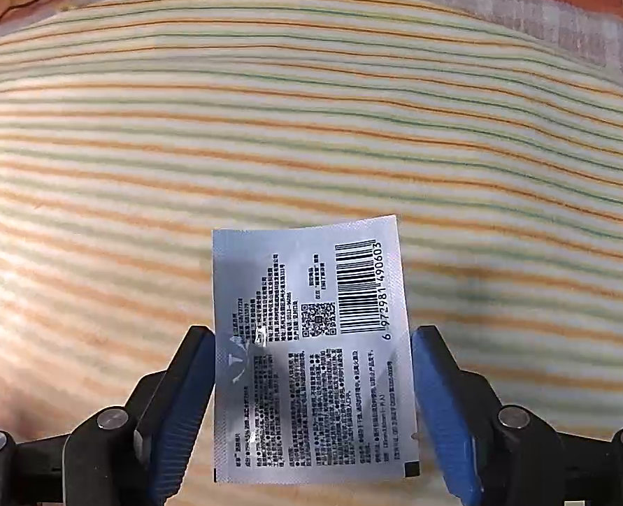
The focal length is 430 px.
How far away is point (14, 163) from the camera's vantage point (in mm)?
193

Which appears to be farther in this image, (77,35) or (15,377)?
(77,35)

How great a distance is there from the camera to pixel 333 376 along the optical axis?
11.6 centimetres

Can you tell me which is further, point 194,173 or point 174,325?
point 194,173

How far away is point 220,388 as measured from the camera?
118mm

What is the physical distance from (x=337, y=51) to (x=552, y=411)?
17.9 centimetres

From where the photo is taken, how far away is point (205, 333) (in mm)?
111

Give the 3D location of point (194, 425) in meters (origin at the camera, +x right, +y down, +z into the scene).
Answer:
(-0.027, 0.041, 0.093)

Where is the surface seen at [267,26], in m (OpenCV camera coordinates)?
(-0.023, -0.114, 0.197)

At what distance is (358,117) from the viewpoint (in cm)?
17.4

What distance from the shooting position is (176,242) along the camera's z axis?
165 mm

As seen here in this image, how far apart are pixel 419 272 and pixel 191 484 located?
0.112m

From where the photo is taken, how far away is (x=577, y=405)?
12.7cm

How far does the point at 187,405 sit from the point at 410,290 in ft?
0.287

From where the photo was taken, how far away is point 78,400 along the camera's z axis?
0.483ft

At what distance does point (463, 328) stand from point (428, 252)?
3.0cm

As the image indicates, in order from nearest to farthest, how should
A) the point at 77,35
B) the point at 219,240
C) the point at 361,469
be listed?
the point at 361,469 → the point at 219,240 → the point at 77,35

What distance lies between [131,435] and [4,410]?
133 millimetres

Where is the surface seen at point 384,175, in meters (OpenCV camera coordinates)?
(0.029, -0.030, 0.164)

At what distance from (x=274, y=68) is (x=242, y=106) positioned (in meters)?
0.025

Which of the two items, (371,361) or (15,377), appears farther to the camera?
(15,377)

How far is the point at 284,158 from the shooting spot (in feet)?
0.562

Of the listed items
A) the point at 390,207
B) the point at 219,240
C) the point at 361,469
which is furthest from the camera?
the point at 390,207
